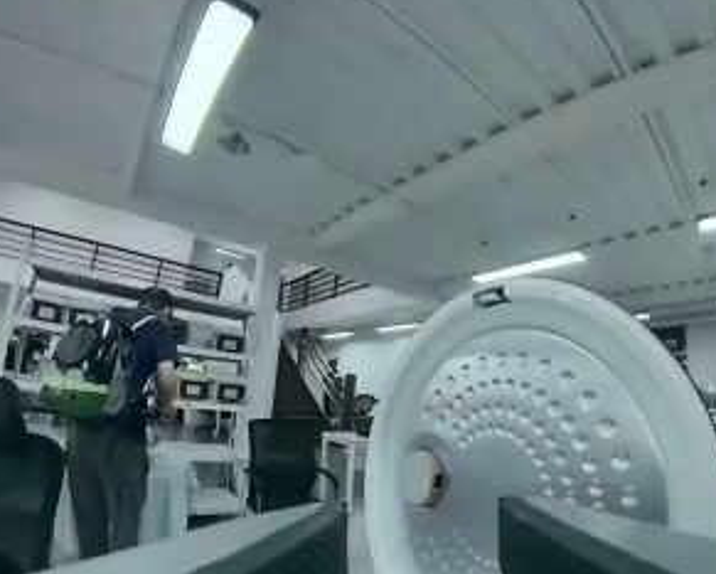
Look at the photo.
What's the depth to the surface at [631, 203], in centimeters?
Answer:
~253 cm
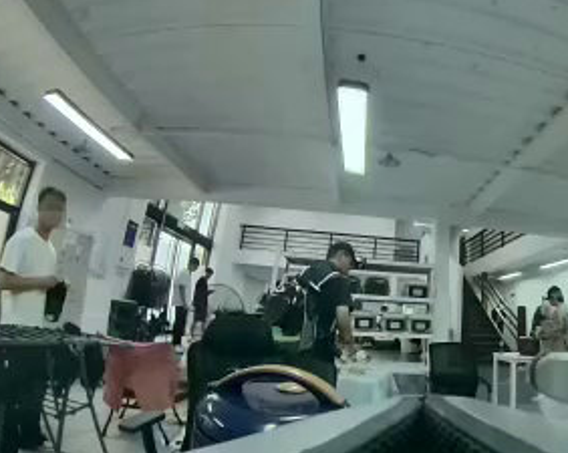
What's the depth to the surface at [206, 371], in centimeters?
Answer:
~142 cm
